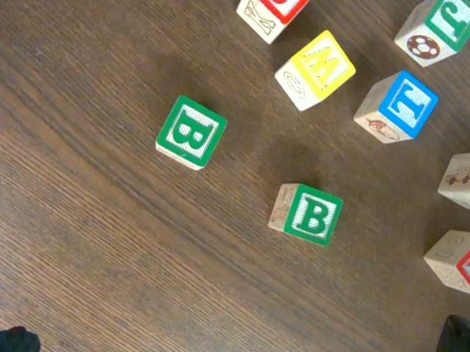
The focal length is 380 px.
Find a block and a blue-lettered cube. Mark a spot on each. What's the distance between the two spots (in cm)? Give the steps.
Block: at (318, 69), depth: about 21.6 cm
Blue-lettered cube: at (399, 105), depth: about 22.5 cm
Difference in the image plane: about 5.3 cm
Depth difference = 22.5 - 21.6 = 0.9 cm
Distance = sqrt(difference in the image plane^2 + depth difference^2) = sqrt(5.3^2 + 0.9^2) = 5.4 cm
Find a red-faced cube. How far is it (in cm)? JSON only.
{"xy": [464, 258], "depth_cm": 24.1}
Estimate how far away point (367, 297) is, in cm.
26.3
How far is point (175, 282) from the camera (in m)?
0.239
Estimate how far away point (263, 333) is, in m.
0.251
